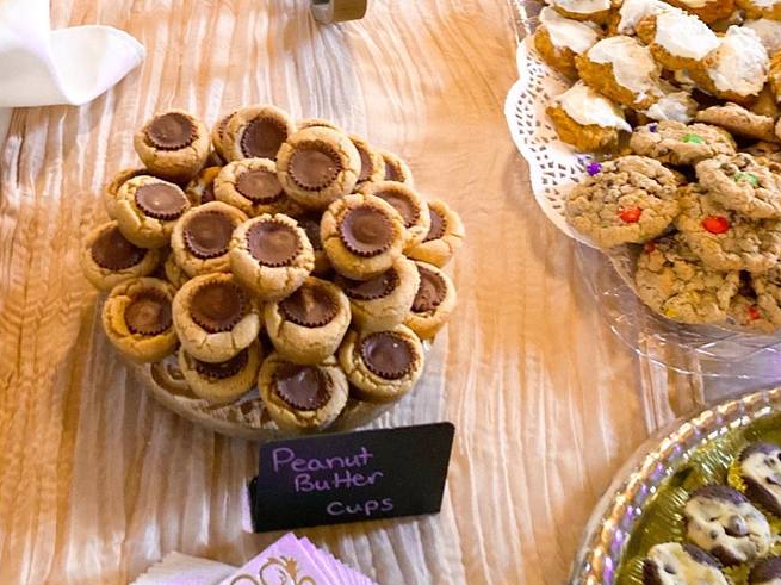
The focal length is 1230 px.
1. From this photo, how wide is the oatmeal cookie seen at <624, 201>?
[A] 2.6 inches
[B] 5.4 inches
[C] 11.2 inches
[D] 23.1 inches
[A] 2.6 inches
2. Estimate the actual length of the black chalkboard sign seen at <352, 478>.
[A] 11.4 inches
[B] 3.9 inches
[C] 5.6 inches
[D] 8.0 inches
[B] 3.9 inches
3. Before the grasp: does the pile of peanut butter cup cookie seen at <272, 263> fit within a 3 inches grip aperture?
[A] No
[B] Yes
[A] No
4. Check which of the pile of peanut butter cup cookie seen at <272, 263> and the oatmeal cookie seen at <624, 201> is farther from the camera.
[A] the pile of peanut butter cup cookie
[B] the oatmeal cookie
[B] the oatmeal cookie
